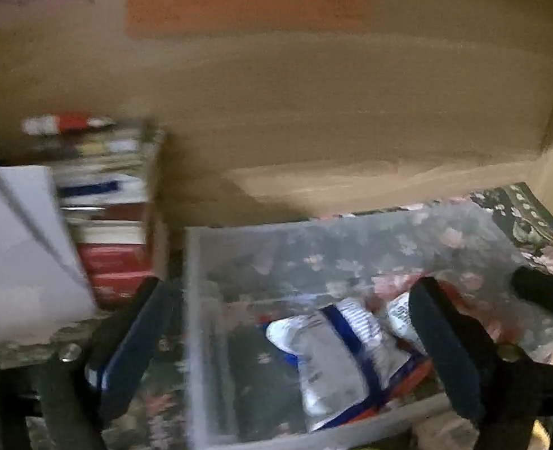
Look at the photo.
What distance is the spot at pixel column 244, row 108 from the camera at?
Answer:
Maybe 29.4 cm.
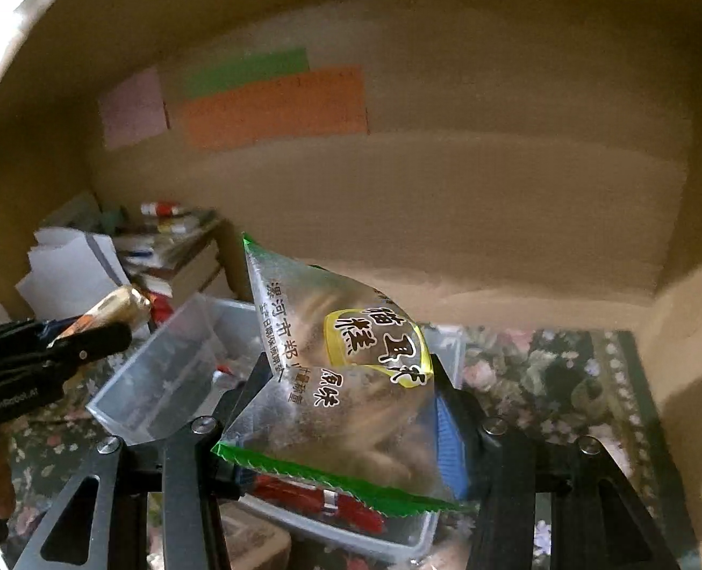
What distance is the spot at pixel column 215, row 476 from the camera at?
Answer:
Maybe 6.4 cm.
